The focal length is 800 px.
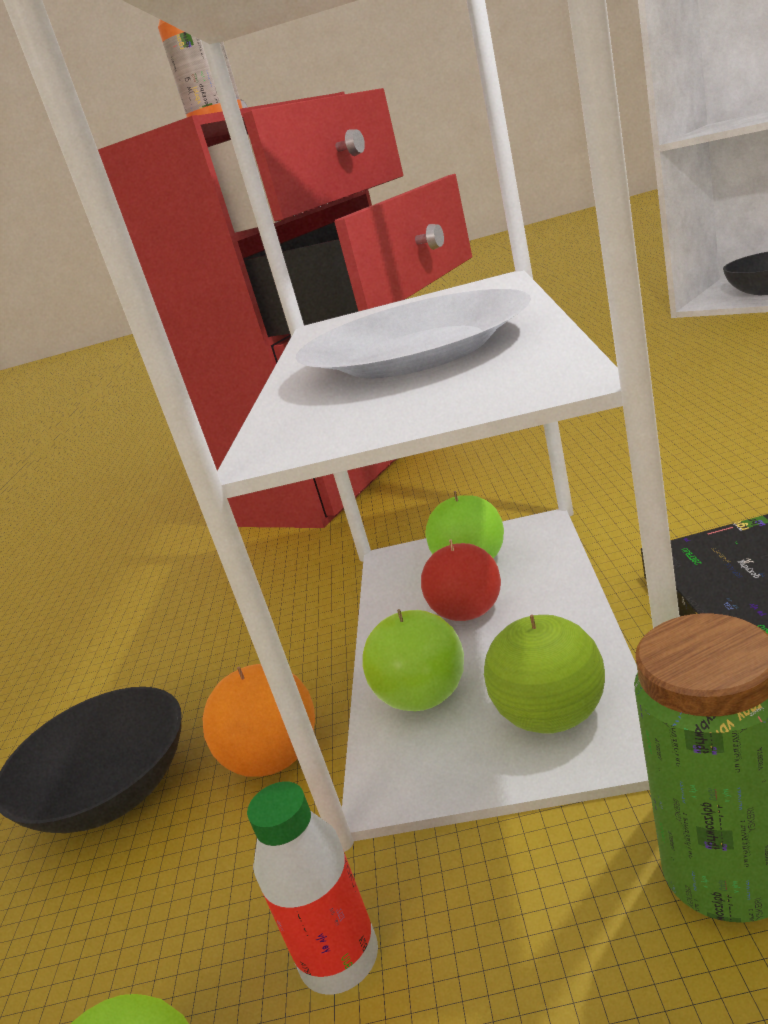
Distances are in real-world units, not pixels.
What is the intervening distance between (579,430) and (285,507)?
0.400m

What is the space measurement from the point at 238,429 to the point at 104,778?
1.499ft

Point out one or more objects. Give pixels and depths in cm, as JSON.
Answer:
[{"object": "jar", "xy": [708, 759], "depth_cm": 36.1}, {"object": "bowl", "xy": [92, 761], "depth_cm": 66.2}]

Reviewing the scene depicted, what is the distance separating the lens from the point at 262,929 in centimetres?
47.9

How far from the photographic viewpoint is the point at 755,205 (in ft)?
4.678

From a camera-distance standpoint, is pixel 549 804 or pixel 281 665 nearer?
pixel 281 665

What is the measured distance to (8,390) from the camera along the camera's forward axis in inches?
101.71

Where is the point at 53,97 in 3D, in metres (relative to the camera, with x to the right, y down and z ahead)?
(-0.139, -0.174, 0.335)

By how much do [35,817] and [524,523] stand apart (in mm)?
525

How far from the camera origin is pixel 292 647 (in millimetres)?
755

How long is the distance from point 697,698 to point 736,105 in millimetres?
1369

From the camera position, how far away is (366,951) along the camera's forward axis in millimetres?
434

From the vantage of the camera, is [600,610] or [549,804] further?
[600,610]

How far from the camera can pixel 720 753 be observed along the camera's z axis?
0.358m

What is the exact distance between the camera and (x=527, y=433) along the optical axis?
1.093 metres

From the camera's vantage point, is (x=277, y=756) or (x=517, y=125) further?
(x=517, y=125)

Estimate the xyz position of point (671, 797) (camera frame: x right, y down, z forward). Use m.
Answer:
(0.140, 0.139, 0.388)

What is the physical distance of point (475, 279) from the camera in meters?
2.242
